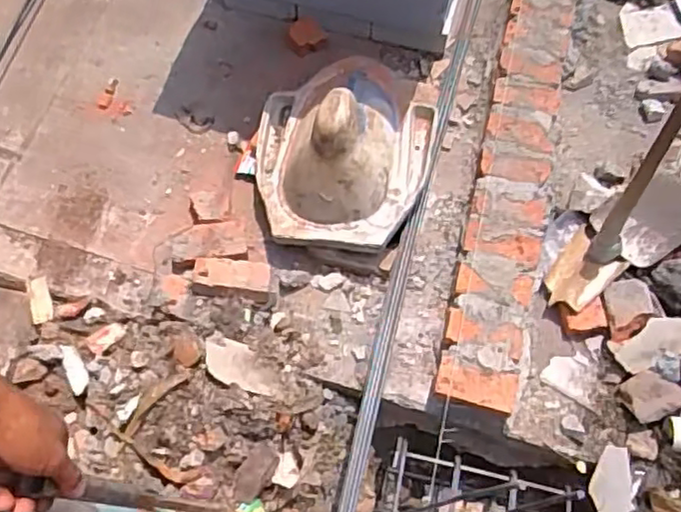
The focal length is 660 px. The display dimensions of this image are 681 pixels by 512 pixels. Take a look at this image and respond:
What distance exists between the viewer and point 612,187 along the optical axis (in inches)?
59.87

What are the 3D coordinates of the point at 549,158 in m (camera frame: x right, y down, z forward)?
(0.472, -0.219, 1.487)

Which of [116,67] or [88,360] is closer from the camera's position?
[88,360]

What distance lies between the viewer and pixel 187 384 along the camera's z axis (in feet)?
4.090

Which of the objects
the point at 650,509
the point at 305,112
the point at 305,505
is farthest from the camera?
the point at 305,112

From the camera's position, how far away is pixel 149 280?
142.3 cm

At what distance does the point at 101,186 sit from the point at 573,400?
1.135m

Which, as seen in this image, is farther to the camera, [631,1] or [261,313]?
[631,1]

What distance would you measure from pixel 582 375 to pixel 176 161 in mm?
1017

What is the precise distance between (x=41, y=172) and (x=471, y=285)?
1015 mm

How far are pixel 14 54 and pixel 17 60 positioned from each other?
0.036 meters

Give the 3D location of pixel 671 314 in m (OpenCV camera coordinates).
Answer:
(0.689, 0.122, 1.374)

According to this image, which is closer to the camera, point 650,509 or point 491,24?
point 650,509

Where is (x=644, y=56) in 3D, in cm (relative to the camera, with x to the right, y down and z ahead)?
(78.9, -51.7, 171.3)

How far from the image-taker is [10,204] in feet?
4.877

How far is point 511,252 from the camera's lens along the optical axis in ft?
4.573

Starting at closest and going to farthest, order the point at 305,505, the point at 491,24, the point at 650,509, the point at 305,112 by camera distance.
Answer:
the point at 650,509 → the point at 305,505 → the point at 305,112 → the point at 491,24

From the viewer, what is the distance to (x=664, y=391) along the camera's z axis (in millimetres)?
1260

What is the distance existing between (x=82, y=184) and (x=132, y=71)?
33.2cm

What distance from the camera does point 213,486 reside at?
47.99 inches

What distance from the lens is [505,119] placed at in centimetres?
154.3

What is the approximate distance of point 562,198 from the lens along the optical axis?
1.508m

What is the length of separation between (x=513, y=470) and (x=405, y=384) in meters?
0.308
